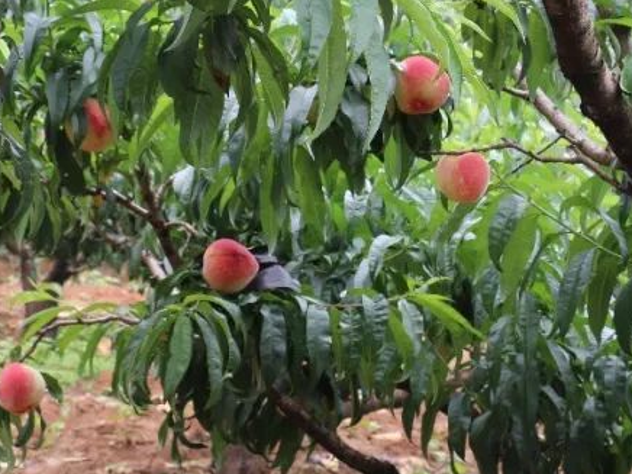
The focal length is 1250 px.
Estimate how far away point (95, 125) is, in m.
1.891
